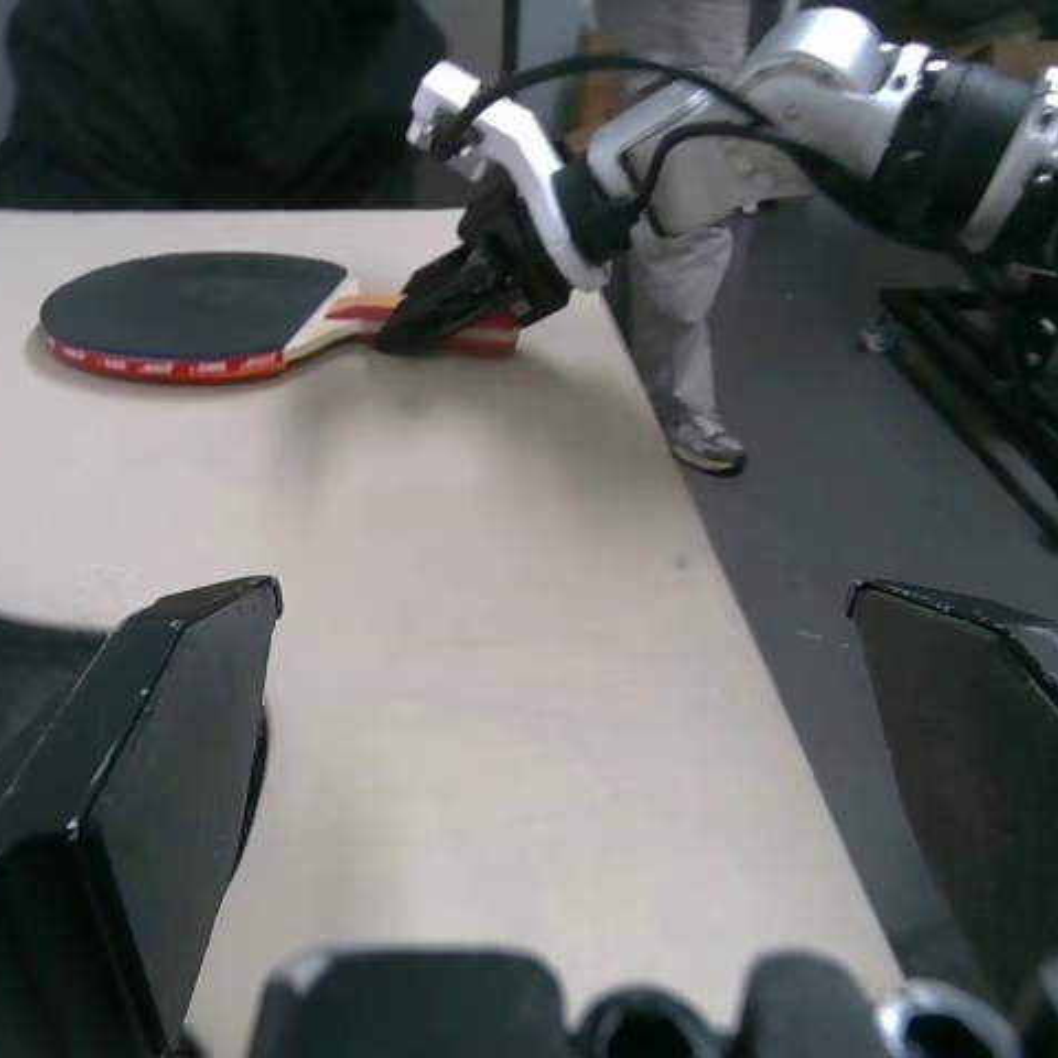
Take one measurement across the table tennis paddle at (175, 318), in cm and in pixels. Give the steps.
True size ≈ 17.8 cm
Opposite edges: (40, 318), (386, 318)
Apparent size = 386 - 40 = 346 px
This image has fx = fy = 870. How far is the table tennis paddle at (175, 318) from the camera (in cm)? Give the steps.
Distance = focal length · true size / apparent size = 870 · 17.8 / 346 = 44.8 cm
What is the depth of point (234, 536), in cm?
33.0
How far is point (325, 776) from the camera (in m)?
0.25
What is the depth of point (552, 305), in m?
0.41
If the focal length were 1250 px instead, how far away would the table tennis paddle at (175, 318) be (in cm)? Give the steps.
Distance = focal length · true size / apparent size = 1250 · 17.8 / 346 = 64.3 cm
